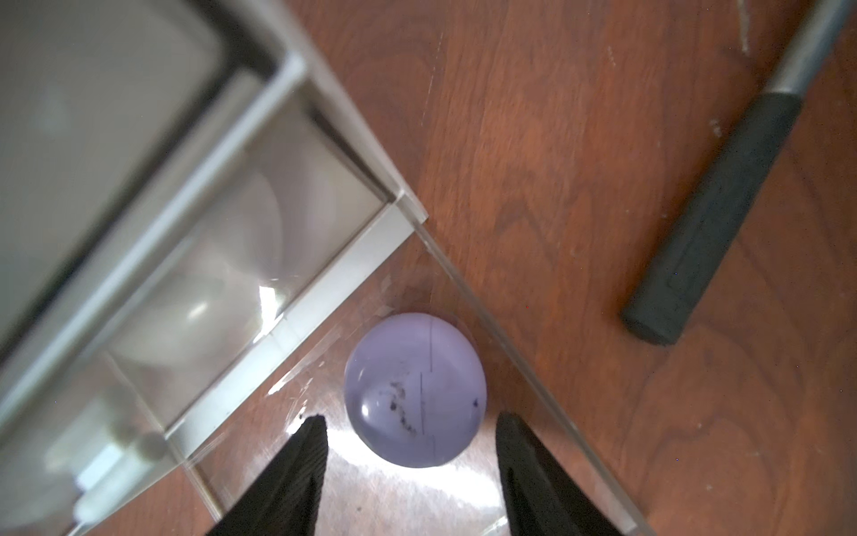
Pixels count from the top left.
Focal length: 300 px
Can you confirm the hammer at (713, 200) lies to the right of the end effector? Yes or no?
yes

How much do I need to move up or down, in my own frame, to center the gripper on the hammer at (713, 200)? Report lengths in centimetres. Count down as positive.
-6.1

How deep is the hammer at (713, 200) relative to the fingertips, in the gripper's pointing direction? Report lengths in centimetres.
3.6

